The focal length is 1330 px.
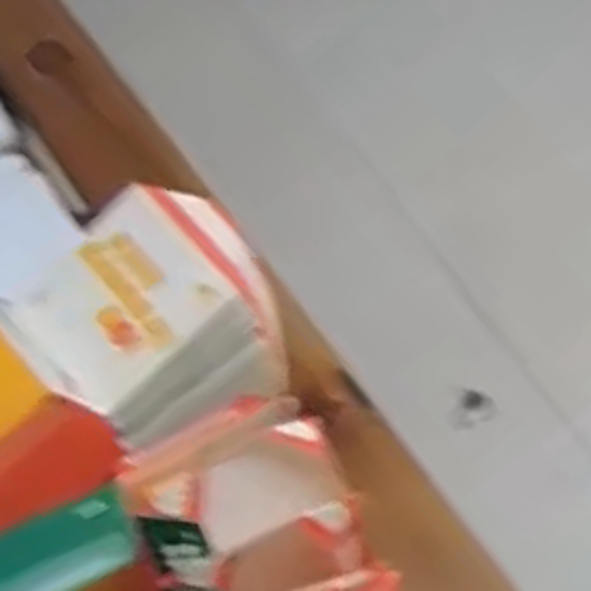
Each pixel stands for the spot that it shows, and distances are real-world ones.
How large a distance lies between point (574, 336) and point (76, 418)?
851mm

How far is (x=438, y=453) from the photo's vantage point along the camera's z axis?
1.466m

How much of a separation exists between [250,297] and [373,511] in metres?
0.155

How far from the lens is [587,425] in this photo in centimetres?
141.3

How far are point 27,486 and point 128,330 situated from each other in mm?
121

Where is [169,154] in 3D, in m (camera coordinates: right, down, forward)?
(-0.120, -0.135, 1.330)

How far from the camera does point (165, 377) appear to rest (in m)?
0.819

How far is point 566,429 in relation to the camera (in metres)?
1.418

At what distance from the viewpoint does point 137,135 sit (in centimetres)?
130.8

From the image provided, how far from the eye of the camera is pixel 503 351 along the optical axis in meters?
1.437

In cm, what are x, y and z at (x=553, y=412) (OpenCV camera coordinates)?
(28.1, 12.7, 143.9)

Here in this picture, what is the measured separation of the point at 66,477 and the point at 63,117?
1.975 feet

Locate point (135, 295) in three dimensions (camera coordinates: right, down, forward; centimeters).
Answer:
(-9.9, 0.1, 84.6)

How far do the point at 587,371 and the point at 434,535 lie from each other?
26.87 inches

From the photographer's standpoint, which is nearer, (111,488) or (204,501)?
(204,501)

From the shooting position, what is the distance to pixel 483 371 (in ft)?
4.762

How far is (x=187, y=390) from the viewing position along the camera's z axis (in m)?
0.839

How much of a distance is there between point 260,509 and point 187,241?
219mm

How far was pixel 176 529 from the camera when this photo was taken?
2.226 ft
